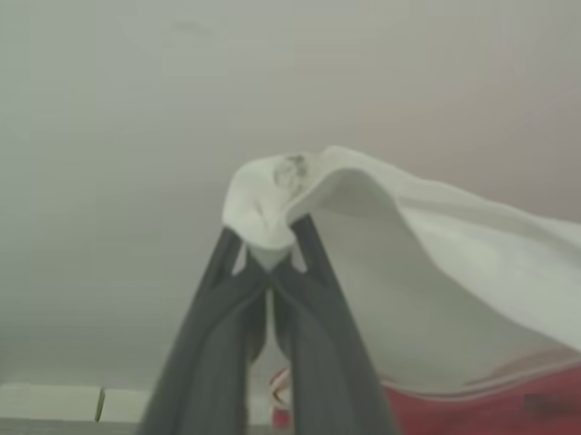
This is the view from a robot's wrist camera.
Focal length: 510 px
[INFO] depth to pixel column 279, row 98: 32.1 cm
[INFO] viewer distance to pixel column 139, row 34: 30.0 cm
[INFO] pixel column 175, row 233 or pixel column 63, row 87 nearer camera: pixel column 63, row 87
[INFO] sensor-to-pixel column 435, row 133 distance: 33.3 cm
